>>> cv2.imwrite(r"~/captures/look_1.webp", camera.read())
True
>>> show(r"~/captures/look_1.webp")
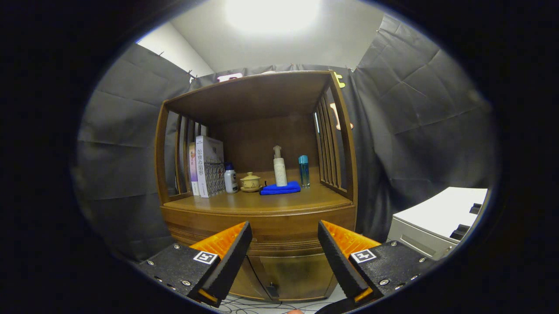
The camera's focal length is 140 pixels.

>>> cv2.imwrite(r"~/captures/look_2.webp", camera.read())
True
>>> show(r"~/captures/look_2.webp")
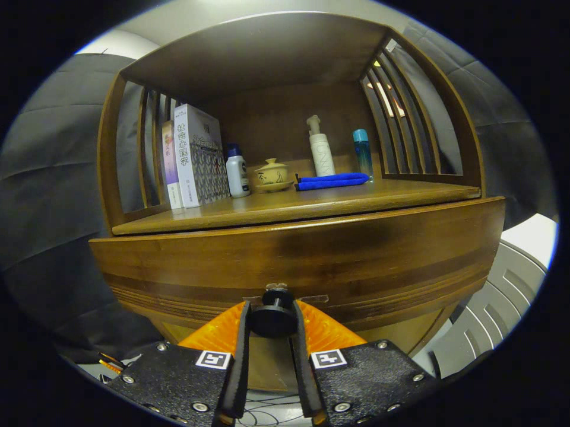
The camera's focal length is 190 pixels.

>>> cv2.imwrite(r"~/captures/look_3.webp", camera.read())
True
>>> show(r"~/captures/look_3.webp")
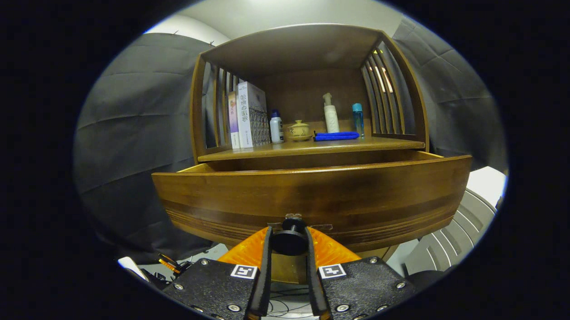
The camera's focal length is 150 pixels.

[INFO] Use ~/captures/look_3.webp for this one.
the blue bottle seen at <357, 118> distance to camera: 469mm
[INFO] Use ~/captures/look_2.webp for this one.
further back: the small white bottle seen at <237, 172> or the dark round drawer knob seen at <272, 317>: the small white bottle
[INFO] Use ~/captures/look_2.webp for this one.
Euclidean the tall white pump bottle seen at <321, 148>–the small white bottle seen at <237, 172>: 201mm
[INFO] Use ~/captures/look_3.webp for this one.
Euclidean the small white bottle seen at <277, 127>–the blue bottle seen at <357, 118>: 291mm
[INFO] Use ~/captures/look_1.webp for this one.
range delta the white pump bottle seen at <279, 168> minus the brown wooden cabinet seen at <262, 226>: 282mm
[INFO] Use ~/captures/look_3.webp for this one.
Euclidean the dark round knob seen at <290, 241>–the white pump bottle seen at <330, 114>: 496mm
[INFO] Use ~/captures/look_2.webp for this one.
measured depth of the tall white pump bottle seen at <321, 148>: 424mm
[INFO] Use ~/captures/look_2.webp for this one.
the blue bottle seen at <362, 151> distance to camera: 406mm
